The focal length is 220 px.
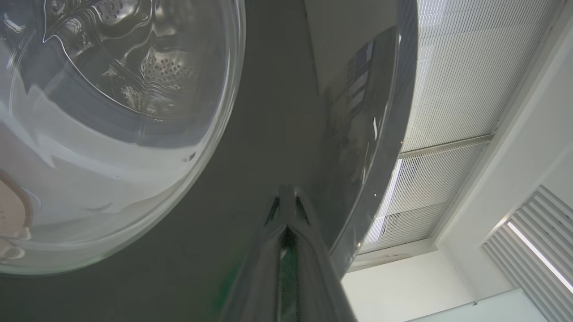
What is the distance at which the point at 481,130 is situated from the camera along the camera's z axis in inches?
59.52

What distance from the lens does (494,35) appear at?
1099mm

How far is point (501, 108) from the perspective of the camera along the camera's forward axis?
1.40 metres

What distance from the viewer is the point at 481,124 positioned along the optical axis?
147.4cm

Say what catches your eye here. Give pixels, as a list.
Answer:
- clear glass bowl (112, 134)
